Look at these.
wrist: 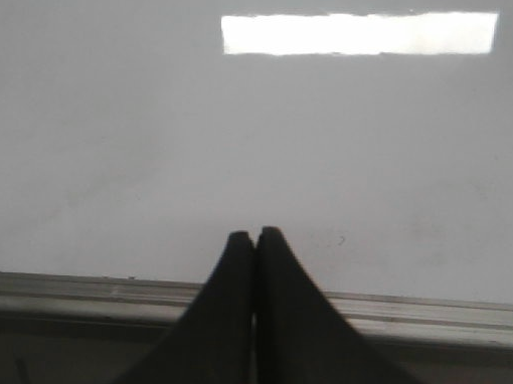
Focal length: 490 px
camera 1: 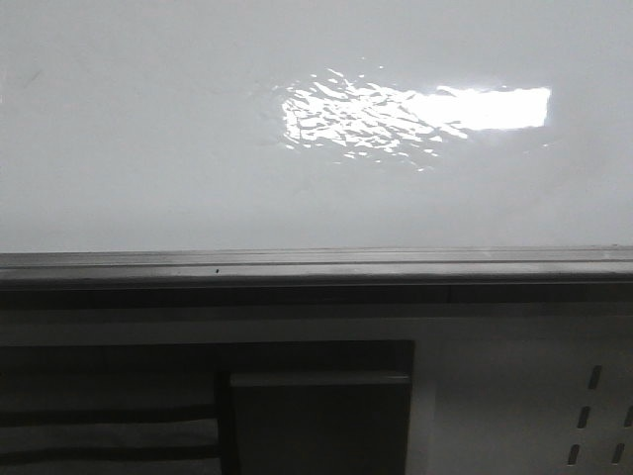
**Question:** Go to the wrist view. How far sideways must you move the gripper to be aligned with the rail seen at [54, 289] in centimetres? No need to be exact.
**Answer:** Left: 10 centimeters.

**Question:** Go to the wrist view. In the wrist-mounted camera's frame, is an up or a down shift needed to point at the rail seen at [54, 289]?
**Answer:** Down.

